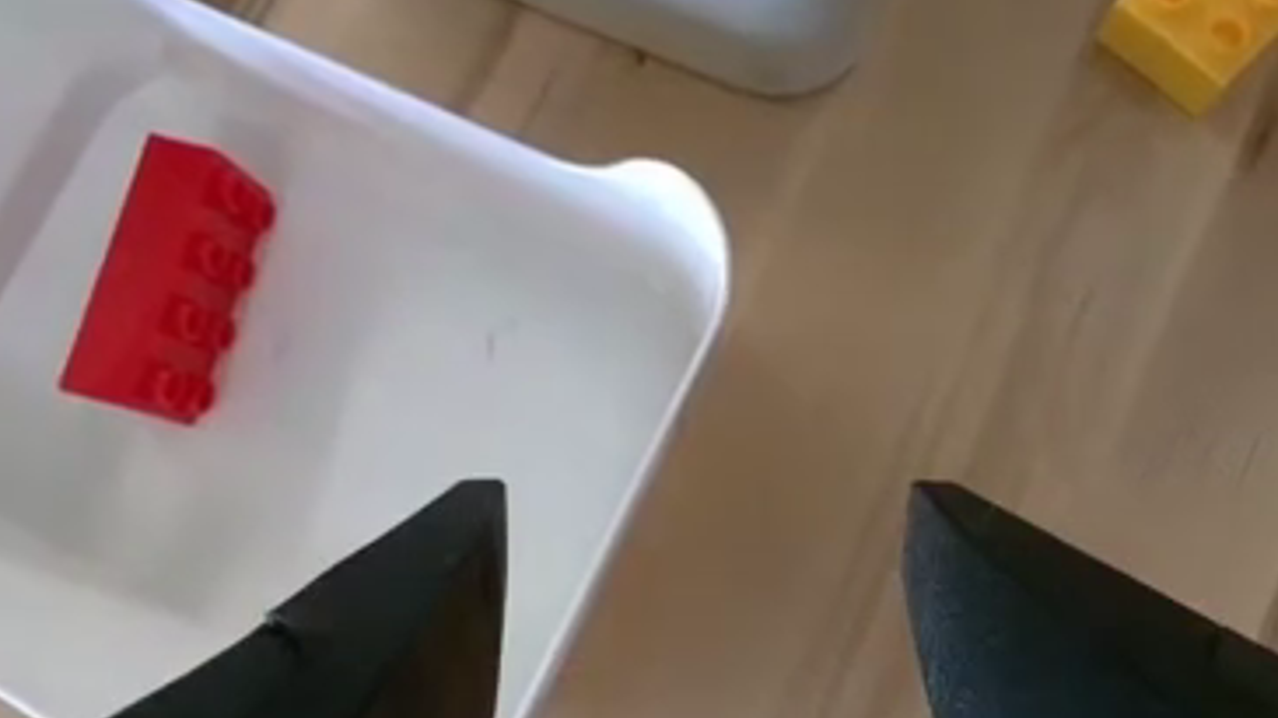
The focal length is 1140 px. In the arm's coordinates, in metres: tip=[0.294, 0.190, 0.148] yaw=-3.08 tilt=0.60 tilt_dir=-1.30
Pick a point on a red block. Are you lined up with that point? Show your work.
Red block: pixel (169, 278)
Spot straight below the gripper: (771, 587)
Gap right in the image ~ -0.134 m
Gap up in the image ~ 0.070 m
Image right, in the arm's axes = (cos(yaw), sin(yaw)) = (cos(-3.08), sin(-3.08)) = (-0.998, -0.062)
Image up, in the arm's axes = (-sin(yaw), cos(yaw)) = (0.062, -0.998)
Move = gap right * image right + gap up * image up = -0.134 * (-0.998, -0.062) + 0.070 * (0.062, -0.998) = (0.138, -0.062) m
Goal = tip + move = (0.294, 0.190) + (0.138, -0.062) = (0.432, 0.128) m
Distance to move = sqrt(0.138**2 + (-0.062)**2) = 0.151 m
Lined up (within 0.02 m)? 0.151 >= 0.02, so no
